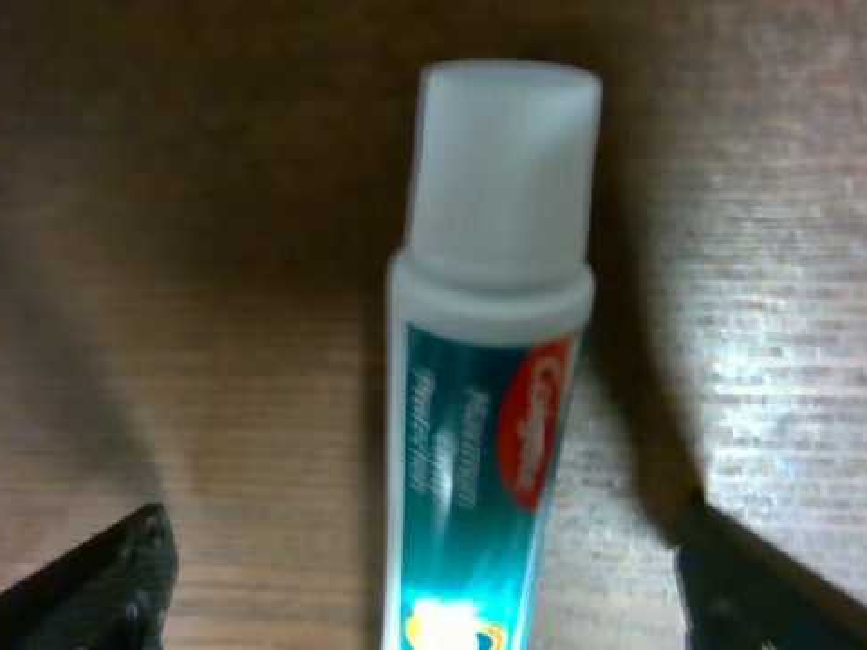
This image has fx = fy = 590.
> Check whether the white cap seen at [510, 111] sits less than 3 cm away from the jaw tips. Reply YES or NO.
NO.
